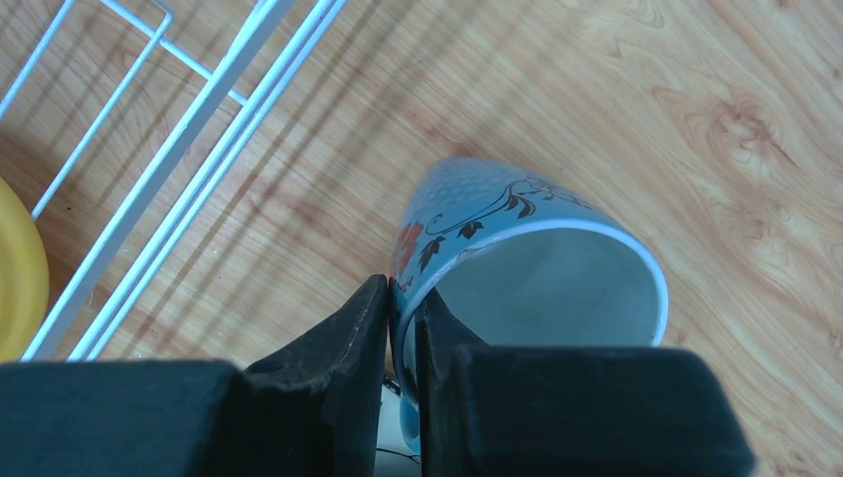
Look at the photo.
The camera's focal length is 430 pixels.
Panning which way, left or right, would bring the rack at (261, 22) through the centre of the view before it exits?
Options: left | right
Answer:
left
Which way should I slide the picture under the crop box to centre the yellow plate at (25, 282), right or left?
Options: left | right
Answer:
right
